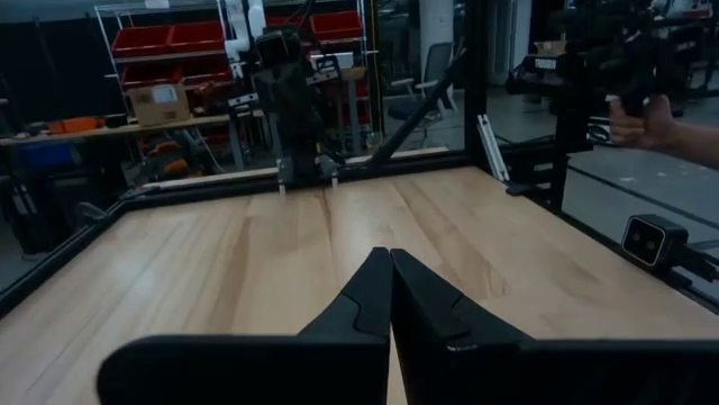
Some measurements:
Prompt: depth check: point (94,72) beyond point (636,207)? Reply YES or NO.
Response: YES

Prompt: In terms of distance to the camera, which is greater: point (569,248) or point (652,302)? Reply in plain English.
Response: Point (569,248), it's more distant.

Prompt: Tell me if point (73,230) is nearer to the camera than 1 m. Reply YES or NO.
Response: NO

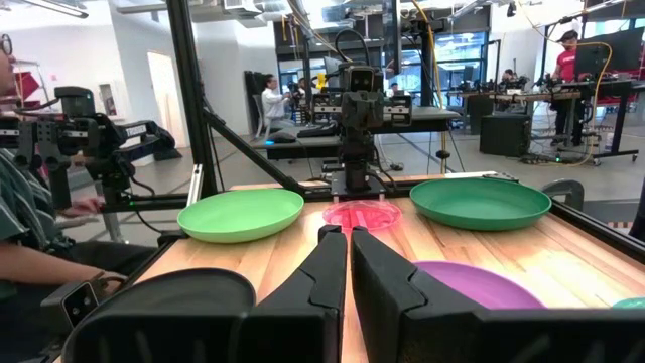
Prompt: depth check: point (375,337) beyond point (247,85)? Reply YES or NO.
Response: NO

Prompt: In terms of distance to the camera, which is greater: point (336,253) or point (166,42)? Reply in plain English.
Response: Point (166,42), it's more distant.

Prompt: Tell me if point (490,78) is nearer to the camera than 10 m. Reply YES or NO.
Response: YES

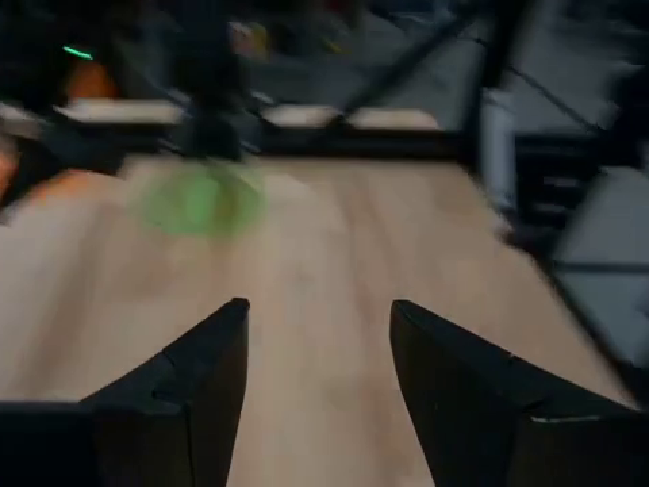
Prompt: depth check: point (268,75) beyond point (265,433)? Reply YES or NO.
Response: YES

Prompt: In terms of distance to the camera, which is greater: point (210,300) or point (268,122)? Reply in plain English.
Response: Point (268,122), it's more distant.

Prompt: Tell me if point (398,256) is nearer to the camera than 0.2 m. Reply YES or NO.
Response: NO

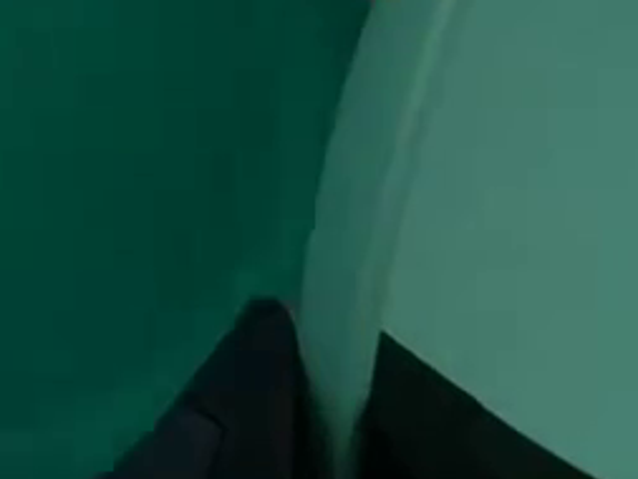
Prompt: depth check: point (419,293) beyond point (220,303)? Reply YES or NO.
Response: NO

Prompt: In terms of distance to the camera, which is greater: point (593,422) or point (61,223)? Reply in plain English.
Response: Point (61,223), it's more distant.

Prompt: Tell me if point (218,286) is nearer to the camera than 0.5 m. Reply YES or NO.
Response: YES

